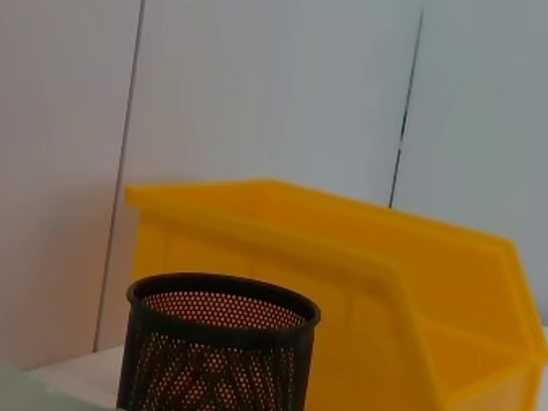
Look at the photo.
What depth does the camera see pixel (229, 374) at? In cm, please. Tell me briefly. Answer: Its depth is about 39 cm.
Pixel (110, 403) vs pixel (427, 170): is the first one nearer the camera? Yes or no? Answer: yes
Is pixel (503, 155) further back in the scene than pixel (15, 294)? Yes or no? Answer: yes
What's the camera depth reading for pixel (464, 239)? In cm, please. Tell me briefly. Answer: 59 cm, roughly.
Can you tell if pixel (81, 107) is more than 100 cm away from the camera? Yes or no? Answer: no
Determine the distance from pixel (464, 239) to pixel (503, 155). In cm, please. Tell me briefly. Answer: Looks like 35 cm.
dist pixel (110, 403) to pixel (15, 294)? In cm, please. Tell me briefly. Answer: The distance is about 8 cm.
